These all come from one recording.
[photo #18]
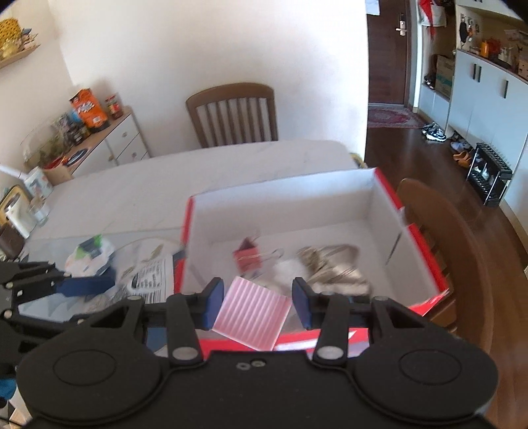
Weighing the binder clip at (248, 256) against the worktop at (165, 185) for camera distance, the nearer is the binder clip.
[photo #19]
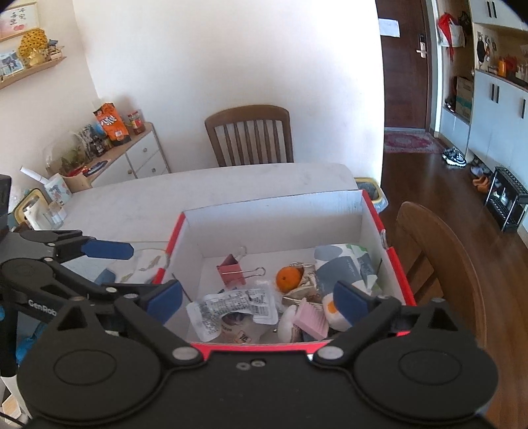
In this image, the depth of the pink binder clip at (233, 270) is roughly 33.5 centimetres.
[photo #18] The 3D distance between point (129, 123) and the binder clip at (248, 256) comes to 116.6 centimetres.
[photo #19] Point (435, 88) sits 184.3 centimetres from the camera.
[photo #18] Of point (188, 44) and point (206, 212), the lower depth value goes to point (206, 212).
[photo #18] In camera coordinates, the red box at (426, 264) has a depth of 20.6 centimetres.
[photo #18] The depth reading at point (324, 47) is 85.4 centimetres.
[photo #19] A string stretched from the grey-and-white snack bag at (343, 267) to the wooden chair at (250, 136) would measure 104.2 centimetres.
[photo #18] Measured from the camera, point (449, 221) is 32.0 centimetres away.
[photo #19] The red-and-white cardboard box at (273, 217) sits 35.2 centimetres from the camera.
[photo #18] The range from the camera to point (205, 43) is 85.7 centimetres.
